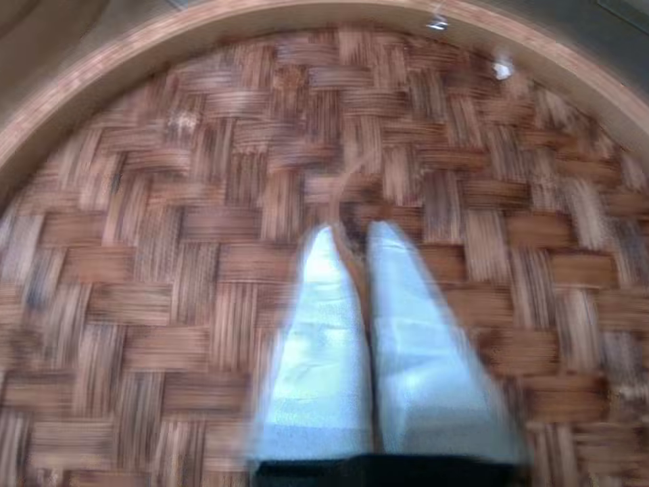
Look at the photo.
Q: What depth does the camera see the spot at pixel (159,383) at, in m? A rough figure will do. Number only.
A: 0.13
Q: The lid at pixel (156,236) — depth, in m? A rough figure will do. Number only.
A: 0.14
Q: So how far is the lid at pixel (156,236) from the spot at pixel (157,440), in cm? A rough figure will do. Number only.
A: 6
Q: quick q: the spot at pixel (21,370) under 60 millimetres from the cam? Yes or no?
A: no
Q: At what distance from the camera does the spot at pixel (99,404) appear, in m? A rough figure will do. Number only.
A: 0.12
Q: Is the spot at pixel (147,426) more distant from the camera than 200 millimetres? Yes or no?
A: no
